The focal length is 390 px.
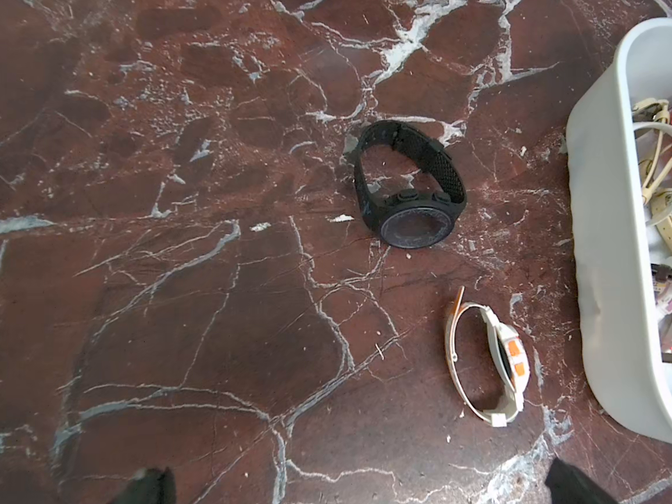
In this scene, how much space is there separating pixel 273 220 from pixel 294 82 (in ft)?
0.301

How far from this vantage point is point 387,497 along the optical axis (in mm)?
207

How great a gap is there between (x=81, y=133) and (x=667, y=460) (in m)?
0.403

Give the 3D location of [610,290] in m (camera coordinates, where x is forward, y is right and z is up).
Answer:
(0.213, 0.157, -0.021)

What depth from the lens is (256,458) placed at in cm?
20.5

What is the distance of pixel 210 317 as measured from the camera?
22.1 centimetres

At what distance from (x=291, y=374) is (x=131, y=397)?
82 mm

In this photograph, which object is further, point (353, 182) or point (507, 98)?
point (507, 98)

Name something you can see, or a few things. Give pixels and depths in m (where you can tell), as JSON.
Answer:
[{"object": "white-and-orange watch", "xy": [490, 362], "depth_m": 0.232}, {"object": "black watch", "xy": [407, 192]}, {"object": "white storage box", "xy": [600, 288], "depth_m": 0.222}]

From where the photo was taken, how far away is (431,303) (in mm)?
237

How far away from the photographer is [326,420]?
21.4 cm

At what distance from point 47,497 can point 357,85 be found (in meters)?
0.276

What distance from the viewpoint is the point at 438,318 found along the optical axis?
23.6cm

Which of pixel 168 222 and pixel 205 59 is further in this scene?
pixel 205 59

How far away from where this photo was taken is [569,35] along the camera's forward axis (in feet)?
1.002

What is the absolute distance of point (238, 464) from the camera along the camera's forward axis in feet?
0.668

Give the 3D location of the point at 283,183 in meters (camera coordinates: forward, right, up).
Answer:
(0.245, -0.032, 0.039)

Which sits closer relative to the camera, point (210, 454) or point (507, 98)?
point (210, 454)
